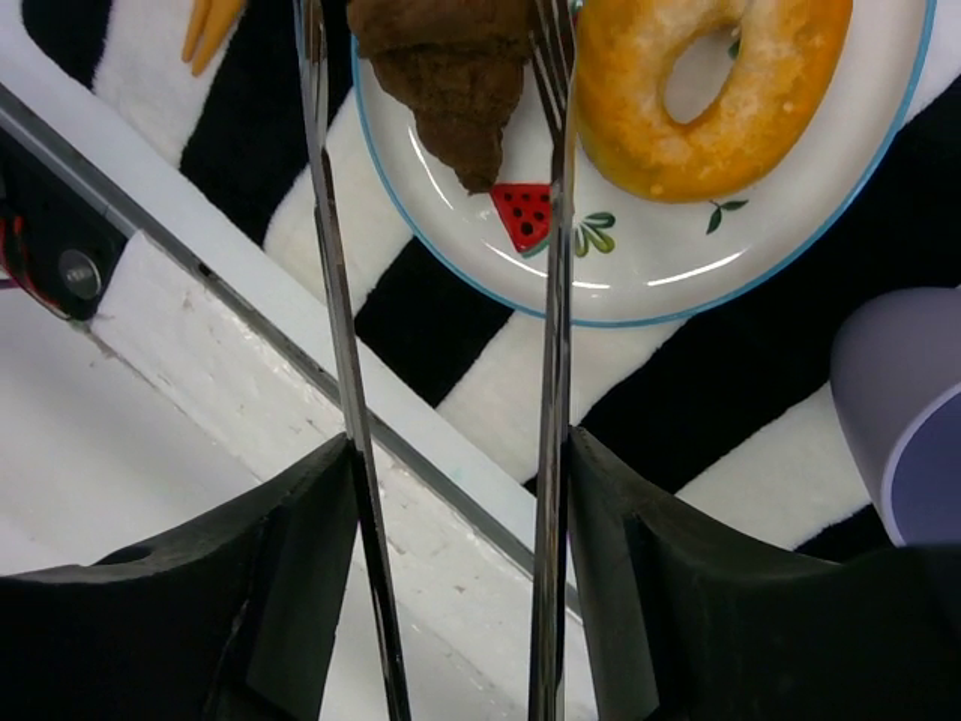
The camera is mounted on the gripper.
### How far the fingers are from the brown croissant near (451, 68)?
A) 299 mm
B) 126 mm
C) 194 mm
B

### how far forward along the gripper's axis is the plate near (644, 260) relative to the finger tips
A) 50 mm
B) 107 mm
B

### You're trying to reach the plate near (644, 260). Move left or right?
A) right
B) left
A

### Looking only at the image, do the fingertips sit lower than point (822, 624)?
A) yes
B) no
B

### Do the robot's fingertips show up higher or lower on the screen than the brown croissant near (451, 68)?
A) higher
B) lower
B

